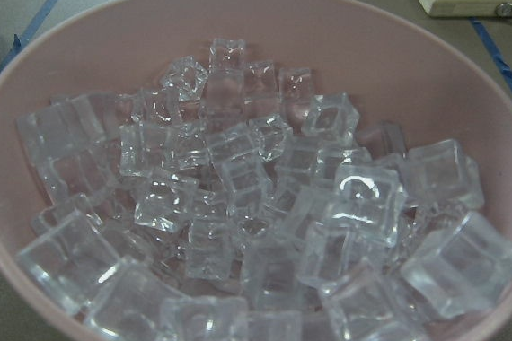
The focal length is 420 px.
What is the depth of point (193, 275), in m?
0.174
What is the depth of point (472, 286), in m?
0.123
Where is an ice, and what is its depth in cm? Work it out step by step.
Position in the image: (70, 259)
Opposite edges: (45, 232), (97, 291)
Size in the image = √((97 − 45)² + (291 − 232)²) = 79 px
Actual size ≈ 2.6 cm
Distance from the camera = focal length × actual size ÷ size in the image = 420 × 2.6 ÷ 79 = 13.8 cm
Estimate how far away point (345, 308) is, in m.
0.133
